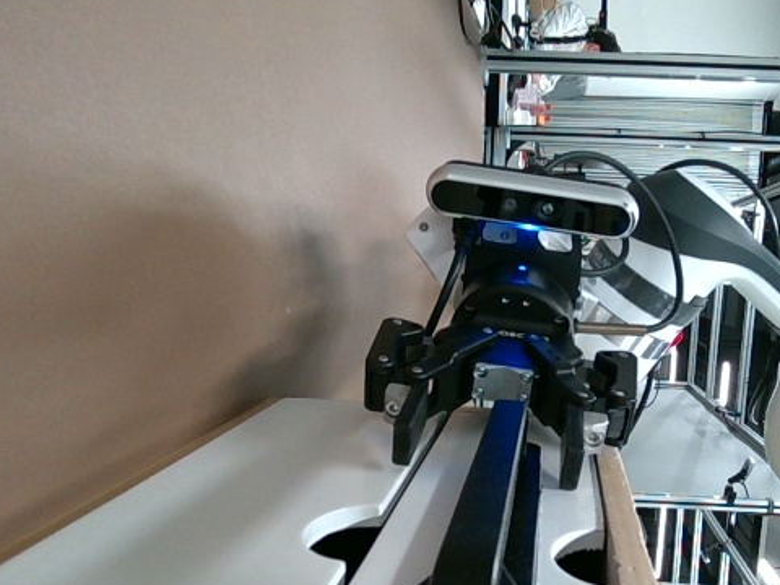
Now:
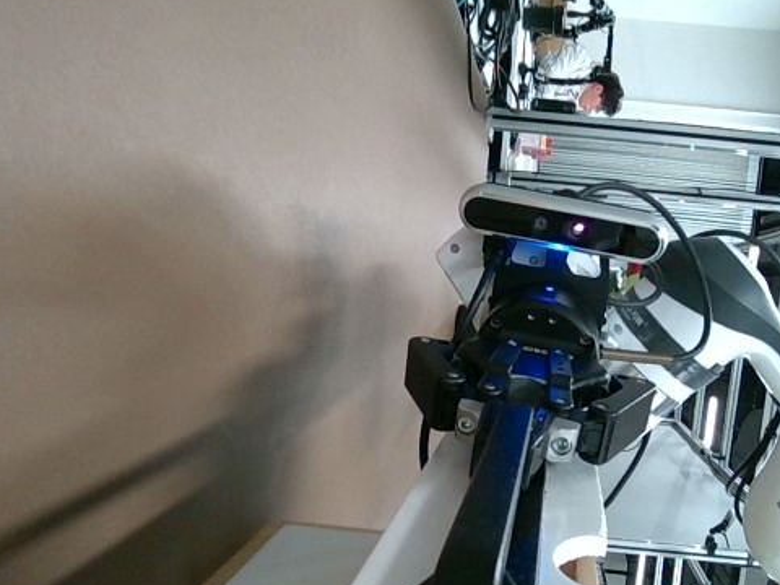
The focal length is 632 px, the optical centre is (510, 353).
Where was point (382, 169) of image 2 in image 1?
[372, 67]
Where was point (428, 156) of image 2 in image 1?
[420, 75]
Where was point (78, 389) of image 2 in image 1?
[39, 166]
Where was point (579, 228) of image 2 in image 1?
moved
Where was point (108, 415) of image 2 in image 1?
[76, 210]
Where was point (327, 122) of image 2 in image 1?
out of view
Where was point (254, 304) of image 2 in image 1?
[238, 156]
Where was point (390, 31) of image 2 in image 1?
out of view
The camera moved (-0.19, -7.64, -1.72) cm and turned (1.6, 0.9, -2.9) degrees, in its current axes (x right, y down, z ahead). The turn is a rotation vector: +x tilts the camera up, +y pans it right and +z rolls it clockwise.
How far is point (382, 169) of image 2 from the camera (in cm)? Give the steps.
Match in image 1: (372, 67)
Lens distortion: small
Corrected for the turn = (372, 67) rotated by (-1.6, -0.9, 2.9) degrees = (377, 80)
Disparity in y = 80 − 169 = -89 px
Pixels from centre = 80 − 353 = -273 px
Depth = (focal length × move down − pixels from centre × move ahead) ÷ disparity = (632 × (-7.64) − (-273) × (-1.72)) ÷ (-89) = (-4828.48 − 469.56) ÷ (-89) = -5298.04 ÷ (-89) = 59.5 cm
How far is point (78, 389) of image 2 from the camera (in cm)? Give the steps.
Match in image 1: (39, 166)
Lens distortion: small
Corrected for the turn = (39, 166) rotated by (-1.6, -0.9, 2.9) degrees = (37, 159)
Disparity in y = 159 − 389 = -230 px
Pixels from centre = 159 − 353 = -194 px
Depth = (focal length × move down − pixels from centre × move ahead) ÷ disparity = (632 × (-7.64) − (-194) × (-1.72)) ÷ (-230) = (-4828.48 − 333.68) ÷ (-230) = -5162.16 ÷ (-230) = 22.4 cm
